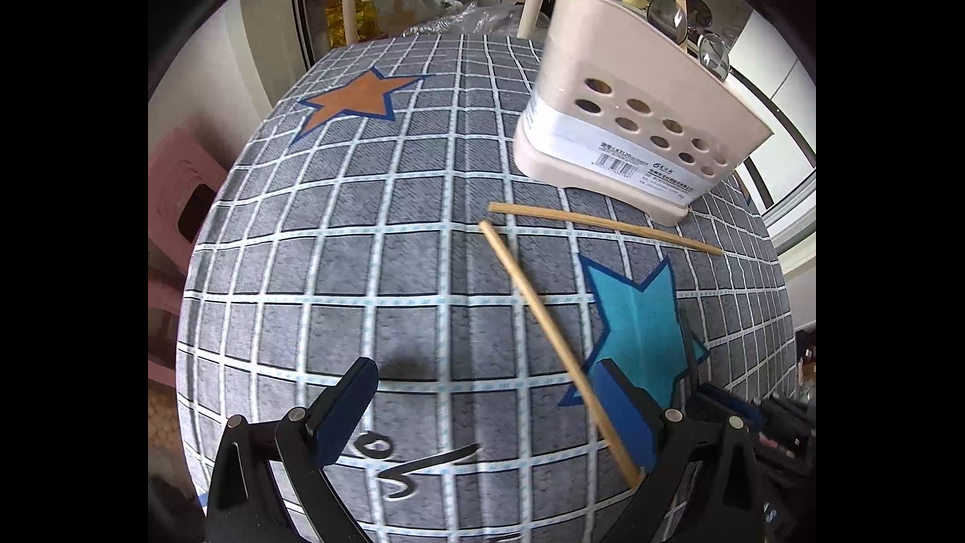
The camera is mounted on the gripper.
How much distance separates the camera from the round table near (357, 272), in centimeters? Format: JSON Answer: {"value_cm": 13.0}
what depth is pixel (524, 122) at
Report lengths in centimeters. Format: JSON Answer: {"value_cm": 15.6}
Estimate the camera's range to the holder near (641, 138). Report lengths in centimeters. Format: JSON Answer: {"value_cm": 11.2}
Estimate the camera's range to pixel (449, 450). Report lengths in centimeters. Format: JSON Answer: {"value_cm": 10.6}
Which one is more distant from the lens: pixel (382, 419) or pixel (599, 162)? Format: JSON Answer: {"value": "pixel (599, 162)"}
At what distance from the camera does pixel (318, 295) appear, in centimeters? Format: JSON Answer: {"value_cm": 12.2}
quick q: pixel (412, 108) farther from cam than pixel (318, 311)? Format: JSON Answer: {"value": true}
